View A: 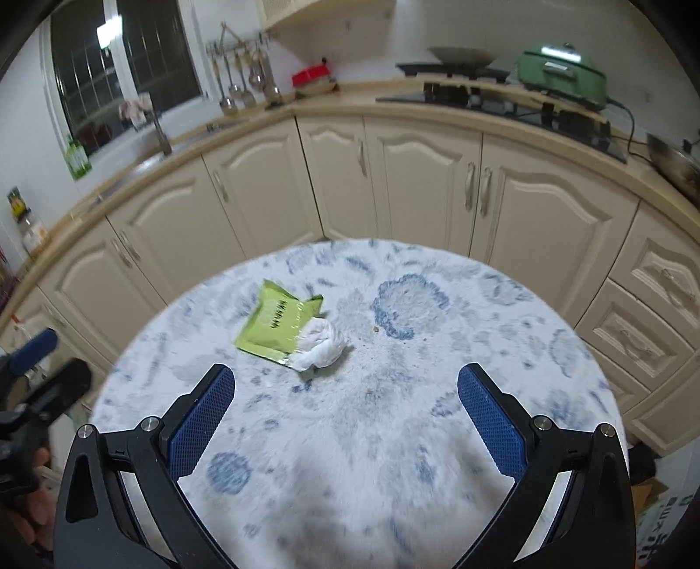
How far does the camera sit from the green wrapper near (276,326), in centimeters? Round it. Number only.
25
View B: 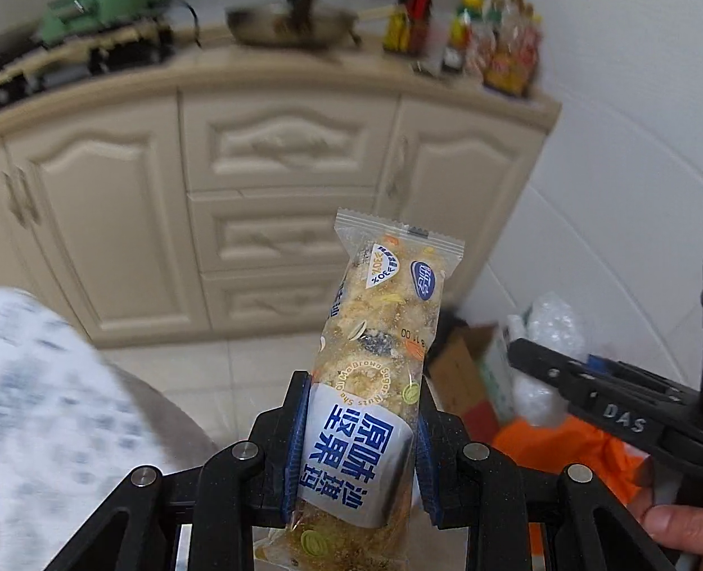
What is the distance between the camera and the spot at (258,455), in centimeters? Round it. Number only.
7
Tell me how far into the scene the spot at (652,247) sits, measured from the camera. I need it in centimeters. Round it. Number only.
54
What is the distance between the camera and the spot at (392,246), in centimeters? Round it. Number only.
14
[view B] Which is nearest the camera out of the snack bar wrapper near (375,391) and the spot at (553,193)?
snack bar wrapper near (375,391)
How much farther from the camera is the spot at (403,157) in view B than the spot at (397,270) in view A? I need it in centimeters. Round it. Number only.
47
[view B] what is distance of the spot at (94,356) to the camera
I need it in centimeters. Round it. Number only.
23
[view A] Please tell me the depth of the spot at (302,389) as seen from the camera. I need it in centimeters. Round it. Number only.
22
